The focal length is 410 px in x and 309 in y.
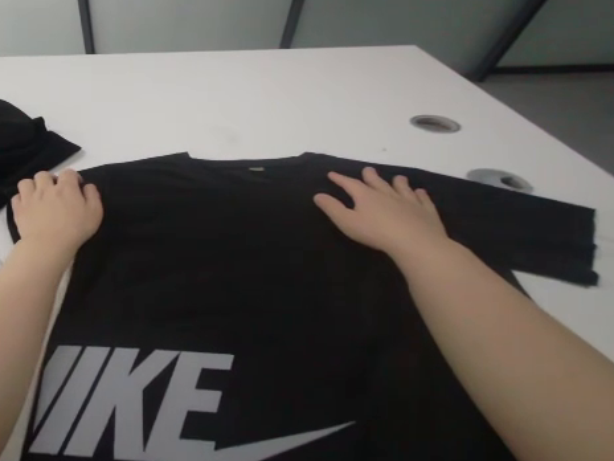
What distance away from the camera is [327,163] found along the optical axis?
0.680 m

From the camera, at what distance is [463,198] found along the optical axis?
68.3 centimetres

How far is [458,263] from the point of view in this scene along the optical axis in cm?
51.1

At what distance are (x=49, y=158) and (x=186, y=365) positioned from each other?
40.9 centimetres

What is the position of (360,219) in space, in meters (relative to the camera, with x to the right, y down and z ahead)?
(0.055, -0.019, 0.569)

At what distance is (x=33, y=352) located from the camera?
337 millimetres

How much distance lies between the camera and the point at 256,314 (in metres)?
0.470

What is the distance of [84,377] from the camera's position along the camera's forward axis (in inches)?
14.68

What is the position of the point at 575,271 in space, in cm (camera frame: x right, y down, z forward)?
(24.9, 4.3, 63.0)

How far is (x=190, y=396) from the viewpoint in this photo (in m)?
0.397

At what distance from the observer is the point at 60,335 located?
0.385 m

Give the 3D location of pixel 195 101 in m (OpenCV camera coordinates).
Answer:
(-0.172, -0.303, 0.727)

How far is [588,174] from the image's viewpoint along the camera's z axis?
804 mm
